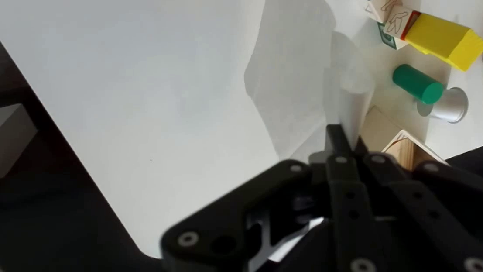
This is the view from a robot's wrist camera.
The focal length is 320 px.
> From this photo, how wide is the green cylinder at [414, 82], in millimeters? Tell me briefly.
roughly 29mm
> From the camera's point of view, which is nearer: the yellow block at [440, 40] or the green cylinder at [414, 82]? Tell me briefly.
the yellow block
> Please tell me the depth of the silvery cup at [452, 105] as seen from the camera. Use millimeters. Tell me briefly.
About 406mm.
